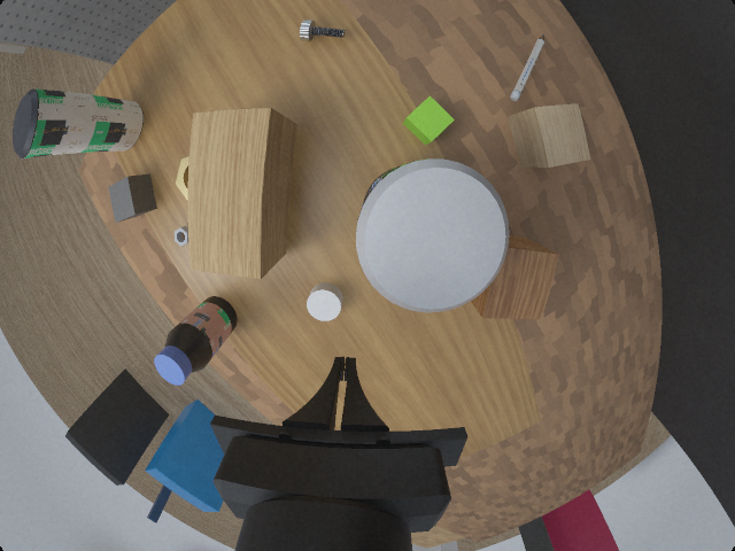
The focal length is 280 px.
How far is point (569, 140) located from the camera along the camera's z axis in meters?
0.16

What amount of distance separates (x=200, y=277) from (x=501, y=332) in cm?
30.9

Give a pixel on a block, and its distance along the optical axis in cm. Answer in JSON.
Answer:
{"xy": [239, 189], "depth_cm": 16.0}

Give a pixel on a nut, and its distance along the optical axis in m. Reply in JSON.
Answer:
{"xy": [179, 237], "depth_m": 0.231}

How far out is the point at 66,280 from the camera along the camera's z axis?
3.424 feet

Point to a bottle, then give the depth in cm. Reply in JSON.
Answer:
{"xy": [195, 340], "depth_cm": 19.5}

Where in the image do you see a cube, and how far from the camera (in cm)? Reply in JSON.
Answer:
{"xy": [519, 282], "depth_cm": 18.8}

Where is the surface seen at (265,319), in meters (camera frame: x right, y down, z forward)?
(-0.099, 0.043, 0.263)

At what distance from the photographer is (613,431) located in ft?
1.16

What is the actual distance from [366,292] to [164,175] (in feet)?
0.75

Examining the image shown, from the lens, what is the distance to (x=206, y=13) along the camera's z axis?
0.16m

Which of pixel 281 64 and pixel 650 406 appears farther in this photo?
pixel 650 406

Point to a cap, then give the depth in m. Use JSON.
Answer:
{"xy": [324, 301], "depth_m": 0.236}

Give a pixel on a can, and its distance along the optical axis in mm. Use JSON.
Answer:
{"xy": [432, 234], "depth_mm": 122}

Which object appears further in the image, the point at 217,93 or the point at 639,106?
the point at 639,106

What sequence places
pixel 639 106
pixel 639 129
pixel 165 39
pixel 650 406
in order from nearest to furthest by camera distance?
1. pixel 165 39
2. pixel 639 106
3. pixel 639 129
4. pixel 650 406

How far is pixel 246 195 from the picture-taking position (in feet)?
0.53

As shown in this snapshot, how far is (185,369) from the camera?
178 millimetres

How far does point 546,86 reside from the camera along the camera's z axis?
181 millimetres

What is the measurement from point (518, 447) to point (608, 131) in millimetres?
440

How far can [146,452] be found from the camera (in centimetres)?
160.5

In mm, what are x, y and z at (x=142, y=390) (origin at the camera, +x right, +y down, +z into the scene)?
(-1389, 714, 1269)

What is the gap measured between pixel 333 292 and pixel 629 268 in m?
0.34
